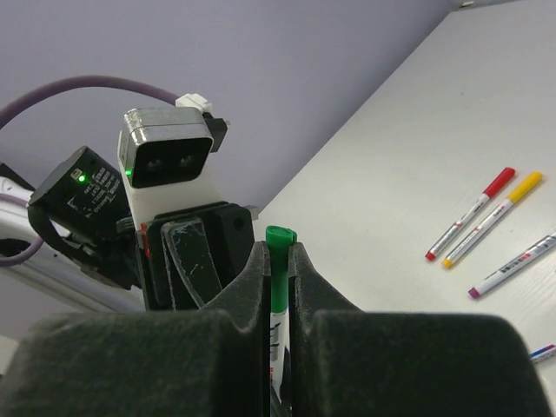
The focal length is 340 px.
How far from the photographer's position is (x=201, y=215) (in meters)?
0.204

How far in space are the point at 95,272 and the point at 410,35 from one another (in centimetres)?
78.6

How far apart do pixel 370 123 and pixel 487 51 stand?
0.223m

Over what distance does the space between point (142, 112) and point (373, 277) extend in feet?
1.170

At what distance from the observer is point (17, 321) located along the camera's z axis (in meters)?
0.691

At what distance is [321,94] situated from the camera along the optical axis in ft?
2.442

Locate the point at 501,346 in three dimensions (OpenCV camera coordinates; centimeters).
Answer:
(2.1, 1.3, 3.2)

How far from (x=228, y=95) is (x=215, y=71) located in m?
0.051

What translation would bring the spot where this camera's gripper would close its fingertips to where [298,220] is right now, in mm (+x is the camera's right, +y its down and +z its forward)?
(29, -3, 496)

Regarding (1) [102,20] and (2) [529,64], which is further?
(1) [102,20]

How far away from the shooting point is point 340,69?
737 millimetres

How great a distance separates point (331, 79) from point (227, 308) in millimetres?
740

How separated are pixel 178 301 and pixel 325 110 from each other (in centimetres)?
65.1

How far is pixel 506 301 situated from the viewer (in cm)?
31.8

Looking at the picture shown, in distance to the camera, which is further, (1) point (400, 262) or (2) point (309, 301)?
(1) point (400, 262)

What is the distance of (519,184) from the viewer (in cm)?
36.9

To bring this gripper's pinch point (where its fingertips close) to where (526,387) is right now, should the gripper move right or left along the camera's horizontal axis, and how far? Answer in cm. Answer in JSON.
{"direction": "right", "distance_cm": 2.3}

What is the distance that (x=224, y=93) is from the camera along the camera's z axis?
0.681 metres

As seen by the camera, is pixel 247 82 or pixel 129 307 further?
pixel 129 307

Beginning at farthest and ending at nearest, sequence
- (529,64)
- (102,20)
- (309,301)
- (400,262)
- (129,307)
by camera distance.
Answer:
(129,307)
(102,20)
(529,64)
(400,262)
(309,301)

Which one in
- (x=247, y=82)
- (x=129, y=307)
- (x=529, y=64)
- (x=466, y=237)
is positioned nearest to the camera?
(x=466, y=237)

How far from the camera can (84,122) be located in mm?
626

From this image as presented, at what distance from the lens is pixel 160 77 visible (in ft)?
2.081

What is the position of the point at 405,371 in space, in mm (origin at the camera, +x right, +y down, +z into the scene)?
(11, 15, 31)

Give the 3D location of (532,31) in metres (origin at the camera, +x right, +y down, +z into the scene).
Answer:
(0.383, -0.279, 0.517)

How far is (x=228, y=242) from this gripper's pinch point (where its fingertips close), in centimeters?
6.0

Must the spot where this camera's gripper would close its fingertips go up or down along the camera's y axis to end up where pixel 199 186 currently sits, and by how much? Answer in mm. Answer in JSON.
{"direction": "up", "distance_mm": 33}
